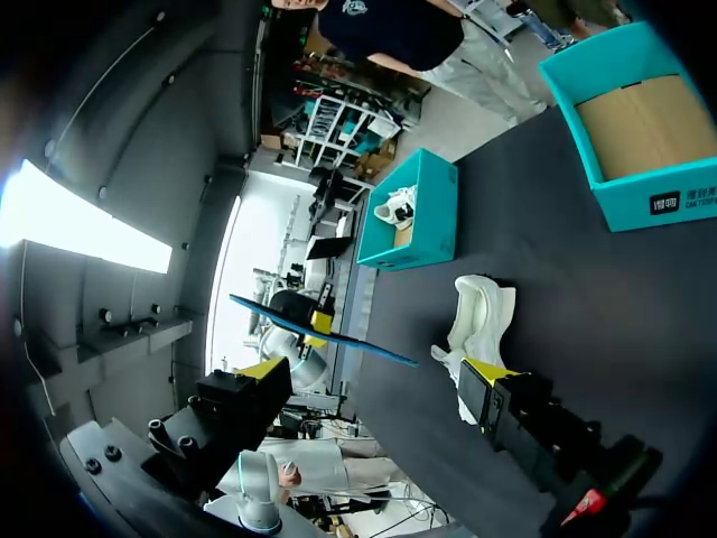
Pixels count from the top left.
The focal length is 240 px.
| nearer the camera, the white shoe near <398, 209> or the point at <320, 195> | white shoe near <398, 209> |
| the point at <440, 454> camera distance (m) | 0.45 |
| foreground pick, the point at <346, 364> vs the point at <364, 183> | point at <346, 364> |
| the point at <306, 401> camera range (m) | 1.98 |
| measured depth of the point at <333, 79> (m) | 2.33 |
